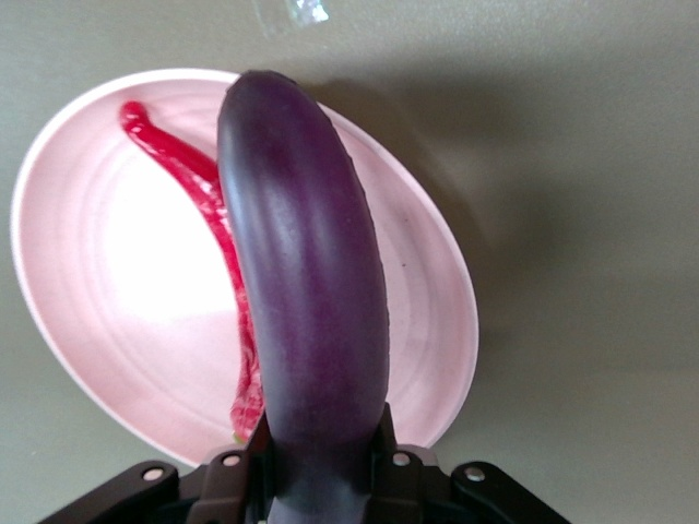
pixel column 588, row 25 depth	132 mm
camera depth of pixel column 518, row 499	98 mm
measured depth of the pale pink plate at column 98, row 273	194 mm
camera depth of the long purple eggplant at column 300, row 262	98 mm
the red chili at column 179, row 165 z-depth	166 mm
closest to lens, pixel column 177, row 450 or pixel column 122, row 114	pixel column 122, row 114
